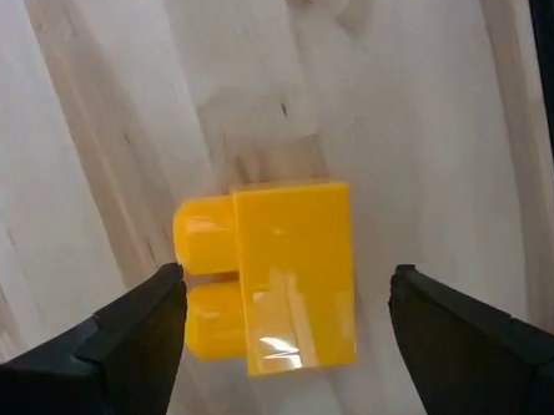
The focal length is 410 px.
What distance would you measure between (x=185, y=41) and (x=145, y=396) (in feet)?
0.392

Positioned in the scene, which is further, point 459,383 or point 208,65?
point 208,65

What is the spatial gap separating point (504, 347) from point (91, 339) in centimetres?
6.6

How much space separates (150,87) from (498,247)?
15.9 cm

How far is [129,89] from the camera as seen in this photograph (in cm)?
14.3

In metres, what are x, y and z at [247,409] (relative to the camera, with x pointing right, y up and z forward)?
(-0.013, -0.086, 0.169)

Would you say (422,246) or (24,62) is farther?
(422,246)

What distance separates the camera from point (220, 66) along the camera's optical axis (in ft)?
0.486

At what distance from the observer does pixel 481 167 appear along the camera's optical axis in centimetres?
17.4

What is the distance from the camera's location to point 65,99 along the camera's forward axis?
13.9 centimetres

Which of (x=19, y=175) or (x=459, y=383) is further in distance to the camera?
(x=19, y=175)

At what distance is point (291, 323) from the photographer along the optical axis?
133 millimetres

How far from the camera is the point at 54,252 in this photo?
5.73 inches

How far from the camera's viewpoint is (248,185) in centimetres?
15.6

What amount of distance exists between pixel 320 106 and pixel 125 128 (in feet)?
0.241

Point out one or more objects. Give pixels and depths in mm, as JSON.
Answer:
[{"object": "yellow block", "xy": [280, 253], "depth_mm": 129}]

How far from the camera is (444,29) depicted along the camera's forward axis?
0.162 m

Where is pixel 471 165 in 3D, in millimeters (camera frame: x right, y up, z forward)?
(80, 18, 173)
